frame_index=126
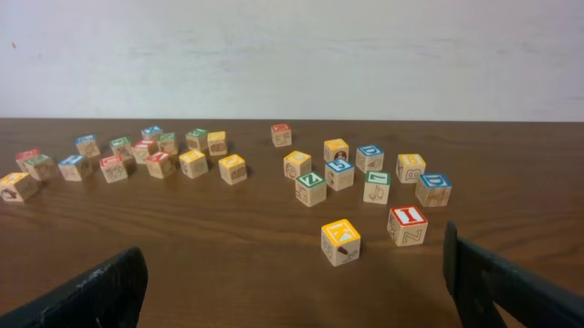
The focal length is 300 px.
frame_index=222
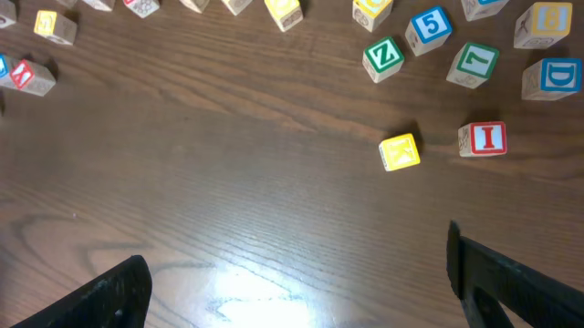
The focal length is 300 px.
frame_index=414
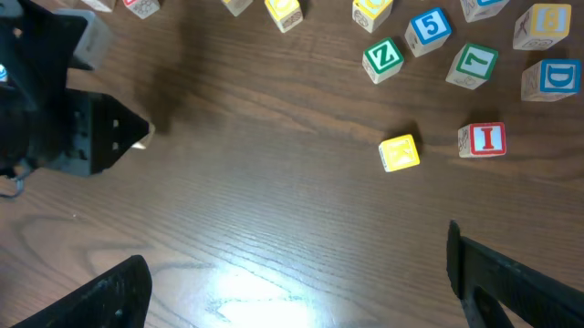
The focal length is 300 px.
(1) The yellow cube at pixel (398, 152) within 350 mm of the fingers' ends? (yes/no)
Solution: yes
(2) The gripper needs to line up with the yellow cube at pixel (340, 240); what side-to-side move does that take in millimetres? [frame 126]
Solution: right 50
